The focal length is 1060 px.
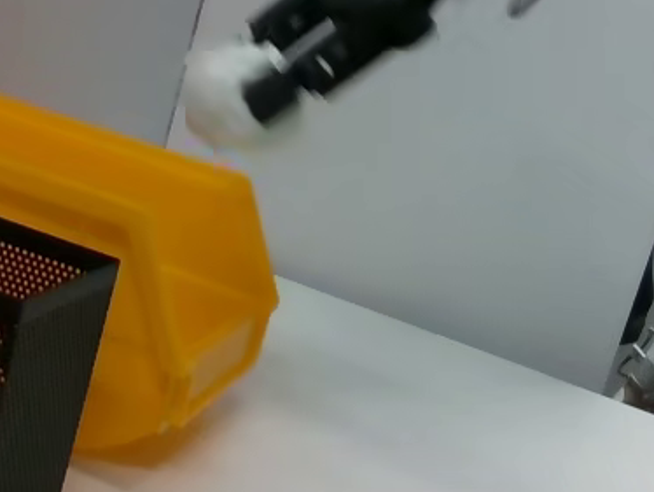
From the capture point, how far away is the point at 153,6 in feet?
2.600

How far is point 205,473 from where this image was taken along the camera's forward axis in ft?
1.629

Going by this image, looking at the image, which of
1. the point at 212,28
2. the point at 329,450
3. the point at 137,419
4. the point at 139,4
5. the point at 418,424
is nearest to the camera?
the point at 137,419

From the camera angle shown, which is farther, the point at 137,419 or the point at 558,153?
the point at 558,153

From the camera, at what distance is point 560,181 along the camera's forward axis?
2.708 feet

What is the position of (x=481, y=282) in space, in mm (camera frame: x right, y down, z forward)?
(123, 29, 850)

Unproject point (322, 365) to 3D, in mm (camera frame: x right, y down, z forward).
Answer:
(-3, 76, 686)

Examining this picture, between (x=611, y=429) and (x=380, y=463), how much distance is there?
22.5cm

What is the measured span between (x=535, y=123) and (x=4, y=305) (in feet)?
1.865

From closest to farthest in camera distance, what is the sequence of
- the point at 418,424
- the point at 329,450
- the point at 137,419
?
the point at 137,419 → the point at 329,450 → the point at 418,424

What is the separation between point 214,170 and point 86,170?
0.072 m

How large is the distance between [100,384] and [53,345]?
0.344 ft

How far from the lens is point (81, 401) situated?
15.93 inches

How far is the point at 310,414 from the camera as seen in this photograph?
600mm

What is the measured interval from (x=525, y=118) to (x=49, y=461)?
0.530 meters

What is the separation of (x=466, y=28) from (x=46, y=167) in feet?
1.235

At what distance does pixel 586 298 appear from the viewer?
83.5 cm

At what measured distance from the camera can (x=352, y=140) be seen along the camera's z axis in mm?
854

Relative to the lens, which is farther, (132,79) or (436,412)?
(132,79)

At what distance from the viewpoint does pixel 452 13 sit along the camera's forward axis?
2.696ft

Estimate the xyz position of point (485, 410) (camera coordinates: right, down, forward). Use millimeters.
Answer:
(101, 105, 687)

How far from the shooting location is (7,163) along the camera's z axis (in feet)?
1.480
